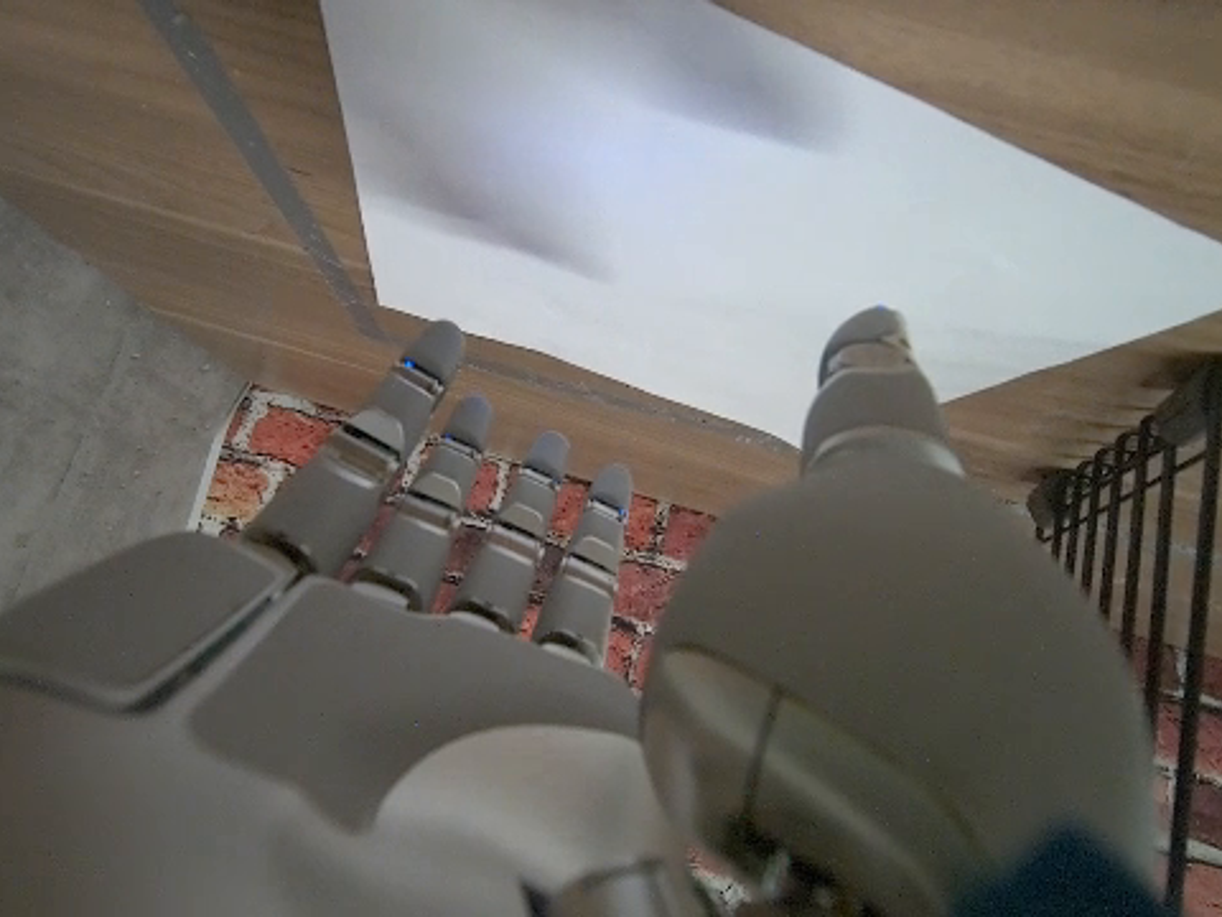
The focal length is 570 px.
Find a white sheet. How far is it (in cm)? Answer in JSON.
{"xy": [658, 189], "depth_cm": 19.2}
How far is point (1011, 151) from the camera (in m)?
0.15
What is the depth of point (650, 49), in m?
0.15
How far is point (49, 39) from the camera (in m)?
0.20
